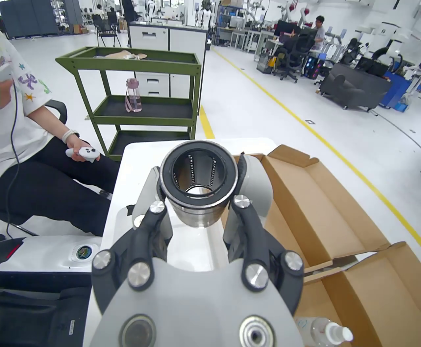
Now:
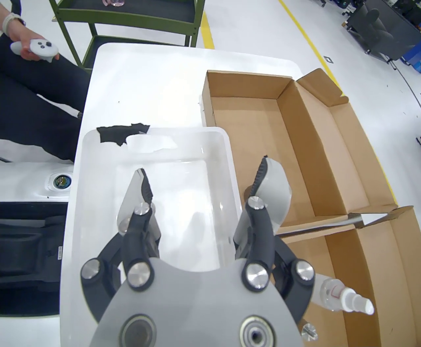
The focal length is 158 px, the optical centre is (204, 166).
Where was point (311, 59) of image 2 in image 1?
[294, 125]
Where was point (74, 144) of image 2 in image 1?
[98, 218]
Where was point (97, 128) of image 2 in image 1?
[126, 206]
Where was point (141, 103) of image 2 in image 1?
hidden
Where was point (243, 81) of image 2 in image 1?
hidden
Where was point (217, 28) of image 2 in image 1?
[213, 114]
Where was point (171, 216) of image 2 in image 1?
hidden
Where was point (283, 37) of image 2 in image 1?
[266, 112]
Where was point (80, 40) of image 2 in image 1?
[108, 134]
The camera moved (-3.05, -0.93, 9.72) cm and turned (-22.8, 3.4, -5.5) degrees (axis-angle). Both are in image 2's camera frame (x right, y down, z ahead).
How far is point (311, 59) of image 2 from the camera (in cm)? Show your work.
Same point in image 1: (294, 125)
Lens distortion: too large to triangulate
Estimated depth ≈ 165.5 cm
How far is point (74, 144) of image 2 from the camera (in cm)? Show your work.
Same point in image 1: (98, 218)
Lens distortion: small
Without the rotation = (98, 218) rotated by (22.8, -3.4, 5.5) degrees = (87, 143)
Disparity in x = 87 - 74 = 13 px
Pixels from centre = 87 - 204 = -117 px
Depth = (focal length · move right - pixels from centre · move ahead) / disparity = (158 · (-3.05) - (-117) · 9.72) / 13 = (-481.9 - (-1137.24)) / 13 = 655.34 / 13 = 50.4 cm
